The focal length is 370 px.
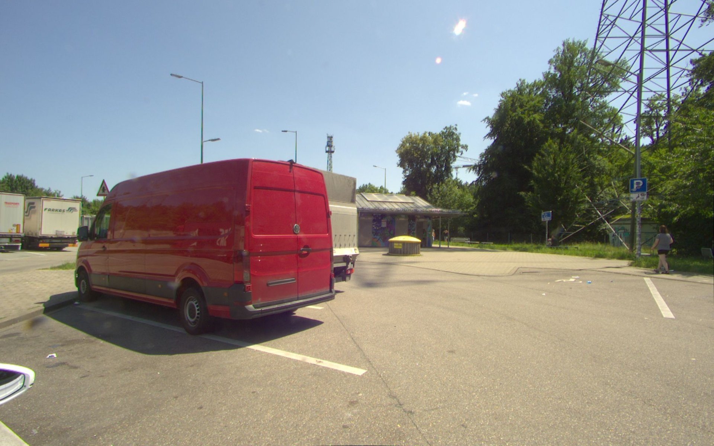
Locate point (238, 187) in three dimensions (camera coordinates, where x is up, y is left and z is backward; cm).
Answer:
(56, 162, -500)

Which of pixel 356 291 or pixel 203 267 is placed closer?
pixel 203 267

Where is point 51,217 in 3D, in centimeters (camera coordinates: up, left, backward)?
(90, 2312, -2758)

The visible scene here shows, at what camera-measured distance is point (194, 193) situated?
5598 millimetres

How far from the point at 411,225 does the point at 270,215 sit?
2564 cm

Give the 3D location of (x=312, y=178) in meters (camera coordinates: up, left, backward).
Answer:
(0.80, 0.73, -5.92)

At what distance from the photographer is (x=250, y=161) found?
16.4ft

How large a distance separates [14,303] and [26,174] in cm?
8220

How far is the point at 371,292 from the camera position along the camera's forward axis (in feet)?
30.2

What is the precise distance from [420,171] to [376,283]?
2210 inches

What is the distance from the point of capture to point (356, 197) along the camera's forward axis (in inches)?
380

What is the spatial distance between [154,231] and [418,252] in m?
16.4

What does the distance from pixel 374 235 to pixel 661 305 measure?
73.7 ft

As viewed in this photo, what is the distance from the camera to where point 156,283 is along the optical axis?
6021 millimetres

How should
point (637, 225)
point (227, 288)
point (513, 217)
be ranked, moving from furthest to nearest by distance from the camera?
1. point (513, 217)
2. point (637, 225)
3. point (227, 288)

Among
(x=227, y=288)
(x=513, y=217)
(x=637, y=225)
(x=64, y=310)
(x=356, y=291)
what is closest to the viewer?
(x=227, y=288)

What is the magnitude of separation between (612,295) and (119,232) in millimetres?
11001

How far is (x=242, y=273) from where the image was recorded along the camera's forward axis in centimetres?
476

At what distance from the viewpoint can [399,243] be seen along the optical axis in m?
20.9

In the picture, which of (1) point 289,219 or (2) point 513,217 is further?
(2) point 513,217

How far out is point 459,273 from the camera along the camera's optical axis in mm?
13370

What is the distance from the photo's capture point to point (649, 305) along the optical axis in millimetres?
7539

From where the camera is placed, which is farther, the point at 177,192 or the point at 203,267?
the point at 177,192
